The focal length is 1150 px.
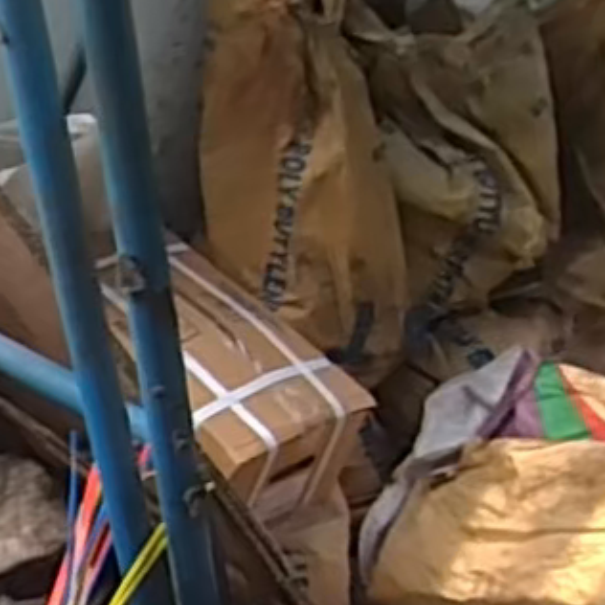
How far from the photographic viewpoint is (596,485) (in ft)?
4.702

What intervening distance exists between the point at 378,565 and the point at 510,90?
2.034 feet

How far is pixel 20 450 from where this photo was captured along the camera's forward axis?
1.074m

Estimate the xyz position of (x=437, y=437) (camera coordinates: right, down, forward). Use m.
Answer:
(0.172, 0.175, 1.518)

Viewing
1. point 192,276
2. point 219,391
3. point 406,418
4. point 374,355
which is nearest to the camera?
point 219,391

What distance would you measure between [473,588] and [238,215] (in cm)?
52.1

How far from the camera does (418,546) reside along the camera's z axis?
1.410 m

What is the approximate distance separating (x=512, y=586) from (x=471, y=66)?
63.7 centimetres

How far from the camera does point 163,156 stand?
1.444 meters

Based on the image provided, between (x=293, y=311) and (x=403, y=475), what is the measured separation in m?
0.273

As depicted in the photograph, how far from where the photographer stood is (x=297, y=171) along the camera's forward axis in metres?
1.375

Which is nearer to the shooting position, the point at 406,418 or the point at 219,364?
the point at 219,364

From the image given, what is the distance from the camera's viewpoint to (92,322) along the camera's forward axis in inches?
25.76

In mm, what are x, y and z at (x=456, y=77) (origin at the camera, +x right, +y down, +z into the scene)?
(191, -283, 1509)

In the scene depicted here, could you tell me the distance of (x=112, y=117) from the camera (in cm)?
55.9

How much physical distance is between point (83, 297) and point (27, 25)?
0.153 m

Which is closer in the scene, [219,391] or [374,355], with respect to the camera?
[219,391]

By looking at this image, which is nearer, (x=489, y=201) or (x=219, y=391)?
(x=219, y=391)

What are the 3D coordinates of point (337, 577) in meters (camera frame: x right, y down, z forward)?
(0.039, 0.311, 1.306)

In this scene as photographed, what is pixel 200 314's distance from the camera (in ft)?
4.003

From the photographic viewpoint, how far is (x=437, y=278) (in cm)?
159.9

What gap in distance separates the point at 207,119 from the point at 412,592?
2.017ft

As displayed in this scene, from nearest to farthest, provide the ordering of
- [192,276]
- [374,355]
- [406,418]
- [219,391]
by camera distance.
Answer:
[219,391]
[192,276]
[374,355]
[406,418]
